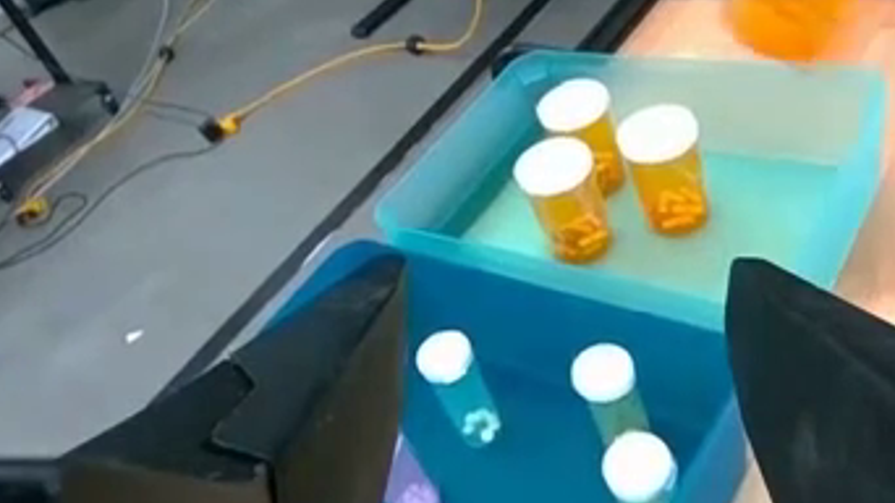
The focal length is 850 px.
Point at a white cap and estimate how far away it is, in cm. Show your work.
Location: (642, 470)
Edges: (603, 468), (673, 468)
Span in pixels = 673 - 603 = 70 px
Physical span ~ 2.7 cm
Depth = focal length * physical span / span in pixels = 850 * 2.7 / 70 = 32.8 cm
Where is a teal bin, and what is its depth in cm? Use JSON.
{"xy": [791, 116], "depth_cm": 51.0}
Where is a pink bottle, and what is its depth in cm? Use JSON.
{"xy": [414, 496], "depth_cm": 40.1}
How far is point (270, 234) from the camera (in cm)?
231.6
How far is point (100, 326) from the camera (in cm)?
224.8
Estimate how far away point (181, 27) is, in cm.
392.8
